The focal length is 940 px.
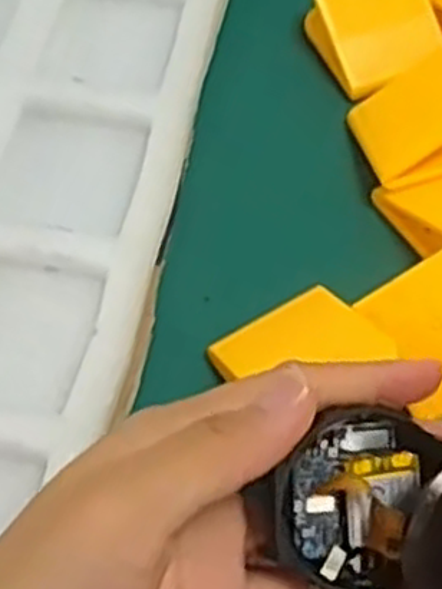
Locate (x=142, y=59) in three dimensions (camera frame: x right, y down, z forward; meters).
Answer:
(-0.031, -0.093, 0.368)

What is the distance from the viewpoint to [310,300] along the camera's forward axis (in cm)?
33.4

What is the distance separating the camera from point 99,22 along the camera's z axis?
0.38 metres

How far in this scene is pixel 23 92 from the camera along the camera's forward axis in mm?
364

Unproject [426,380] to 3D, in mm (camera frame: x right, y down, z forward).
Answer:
(57, 24, 261)

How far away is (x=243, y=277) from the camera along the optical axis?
13.90 inches

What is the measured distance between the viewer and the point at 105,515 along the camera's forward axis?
20.0 centimetres

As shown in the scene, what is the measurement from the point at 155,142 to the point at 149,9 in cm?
7.2

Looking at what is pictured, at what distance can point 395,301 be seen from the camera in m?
0.32

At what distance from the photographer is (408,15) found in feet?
1.28

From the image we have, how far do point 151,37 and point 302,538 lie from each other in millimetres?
216

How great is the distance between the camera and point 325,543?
245mm

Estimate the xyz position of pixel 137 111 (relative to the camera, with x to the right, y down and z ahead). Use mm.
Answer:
(-32, -70, 354)

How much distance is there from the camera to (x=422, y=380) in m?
0.26
